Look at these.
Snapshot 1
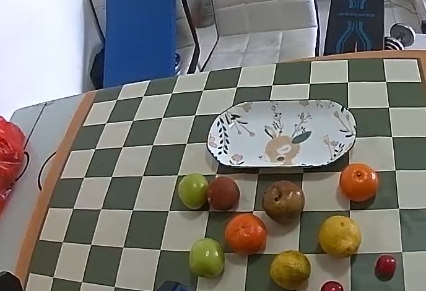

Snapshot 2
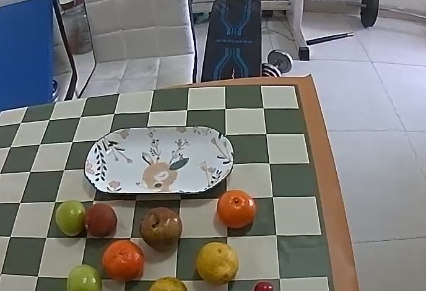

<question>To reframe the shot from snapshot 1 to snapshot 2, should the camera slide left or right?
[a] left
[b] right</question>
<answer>b</answer>
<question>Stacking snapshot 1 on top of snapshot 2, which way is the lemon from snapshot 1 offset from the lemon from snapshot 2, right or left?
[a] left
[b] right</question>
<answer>b</answer>
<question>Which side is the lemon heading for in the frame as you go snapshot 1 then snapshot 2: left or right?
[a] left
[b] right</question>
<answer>a</answer>
